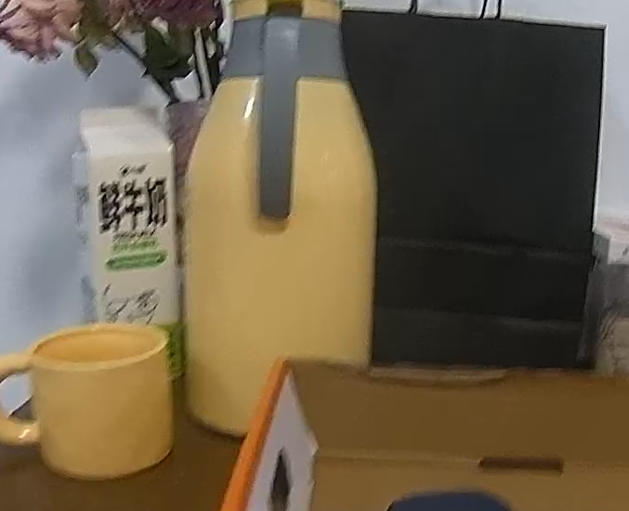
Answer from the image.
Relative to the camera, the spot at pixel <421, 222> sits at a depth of 59.7 cm.
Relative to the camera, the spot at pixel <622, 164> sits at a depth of 67.0 cm.
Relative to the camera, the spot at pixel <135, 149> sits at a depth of 55.6 cm.
